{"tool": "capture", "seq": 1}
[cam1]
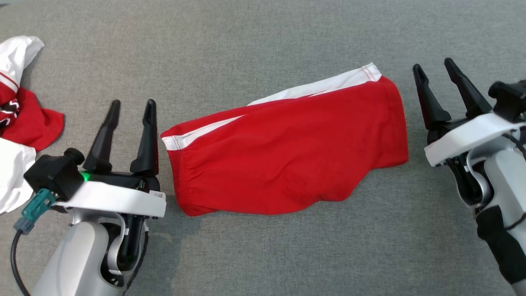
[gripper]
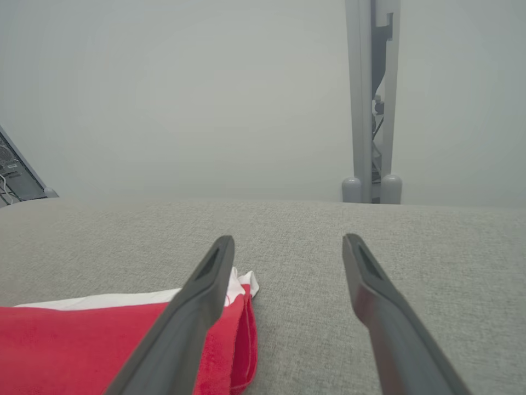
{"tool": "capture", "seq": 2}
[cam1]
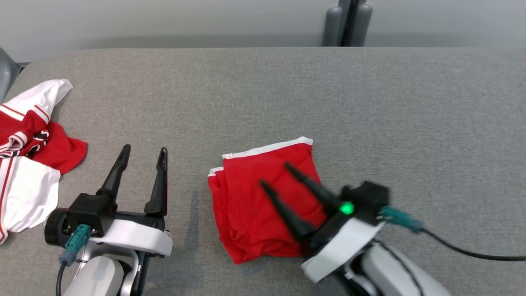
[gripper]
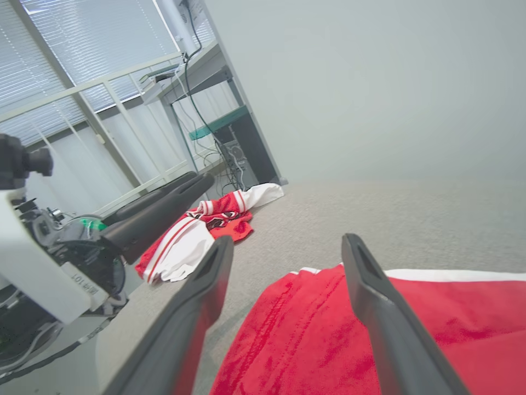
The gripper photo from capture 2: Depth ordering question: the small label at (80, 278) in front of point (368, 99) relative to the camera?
yep

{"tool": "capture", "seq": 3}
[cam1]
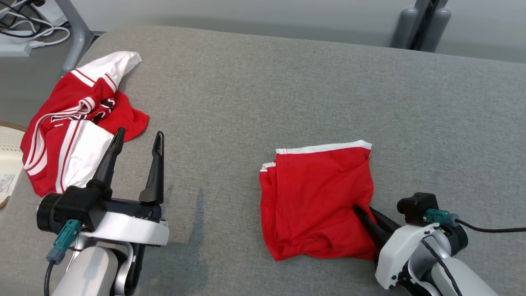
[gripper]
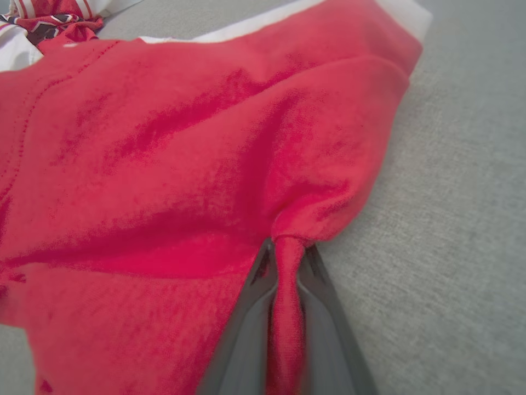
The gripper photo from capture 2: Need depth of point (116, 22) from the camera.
251.2 centimetres

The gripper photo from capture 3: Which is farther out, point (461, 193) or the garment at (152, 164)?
the garment at (152, 164)

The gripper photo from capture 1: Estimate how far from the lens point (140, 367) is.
5.6 centimetres

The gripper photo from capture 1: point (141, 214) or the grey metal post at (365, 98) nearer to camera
point (141, 214)

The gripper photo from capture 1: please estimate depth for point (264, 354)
14.4 centimetres

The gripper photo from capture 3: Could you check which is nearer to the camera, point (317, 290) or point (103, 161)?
point (317, 290)

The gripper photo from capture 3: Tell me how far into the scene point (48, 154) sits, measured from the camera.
12.4 centimetres

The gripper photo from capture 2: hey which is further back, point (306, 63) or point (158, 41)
point (158, 41)

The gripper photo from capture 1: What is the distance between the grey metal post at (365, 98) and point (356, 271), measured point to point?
44.8 centimetres

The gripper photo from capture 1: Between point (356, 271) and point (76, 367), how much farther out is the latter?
6.0 centimetres

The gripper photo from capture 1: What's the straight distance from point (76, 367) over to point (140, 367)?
12.9 centimetres

